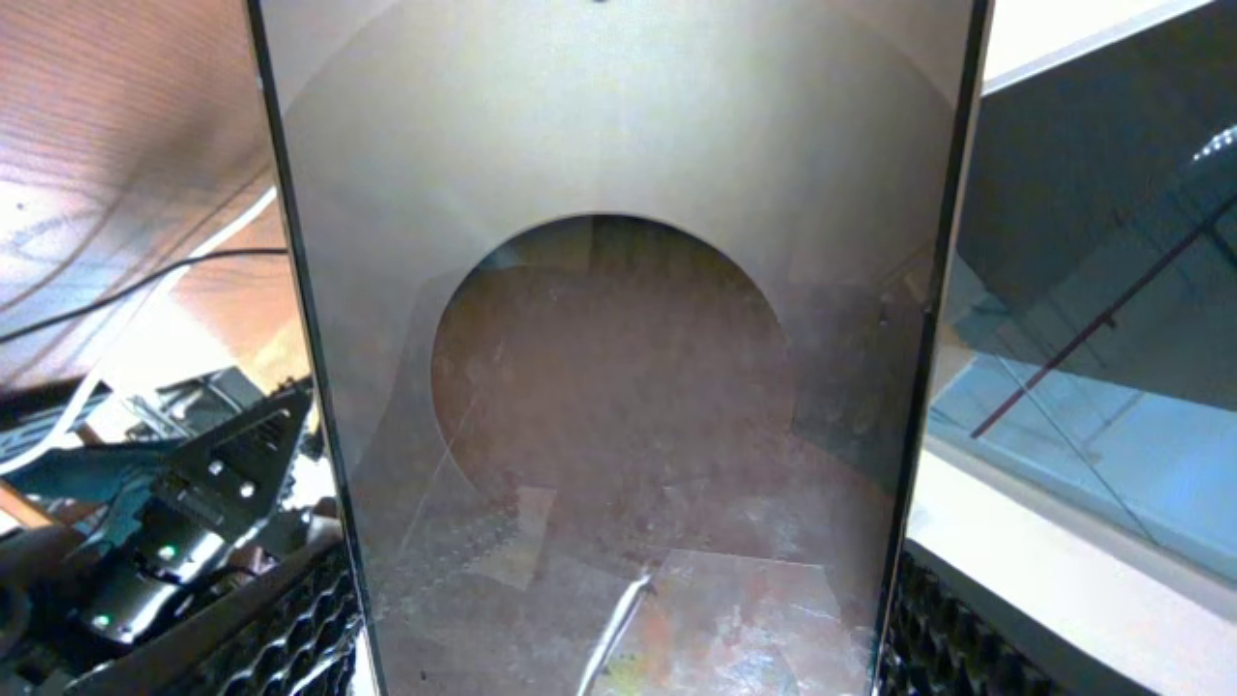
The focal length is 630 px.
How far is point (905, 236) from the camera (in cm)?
7.4
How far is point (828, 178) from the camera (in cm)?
7.3
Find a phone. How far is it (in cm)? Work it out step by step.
Pixel: (621, 190)
Opposite edges: (310, 347), (930, 347)
Apparent size = 930 - 310 = 620 px
Physical size ≈ 7.9 cm
Depth = focal length * physical size / apparent size = 630 * 7.9 / 620 = 8.0 cm
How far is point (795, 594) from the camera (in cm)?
9.1
